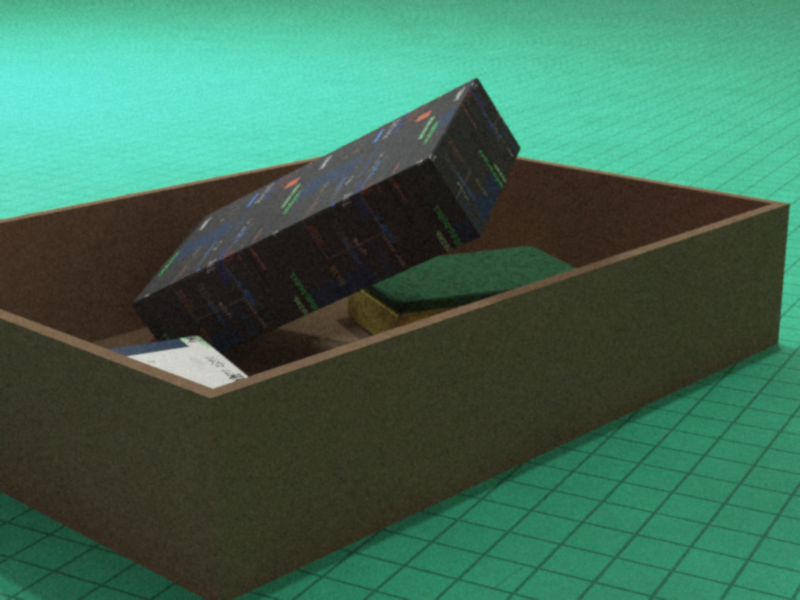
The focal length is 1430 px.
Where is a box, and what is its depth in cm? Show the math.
Location: (336, 224)
Opposite edges: (147, 326), (514, 138)
Size in pixels = √((514 − 147)² + (326 − 138)²) = 412 px
Real size ≈ 19.8 cm
Distance = focal length × real size ÷ size in pixels = 1430 × 19.8 ÷ 412 = 68.7 cm
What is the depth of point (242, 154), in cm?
123.0
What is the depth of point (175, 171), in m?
1.162
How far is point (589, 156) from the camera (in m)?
1.225
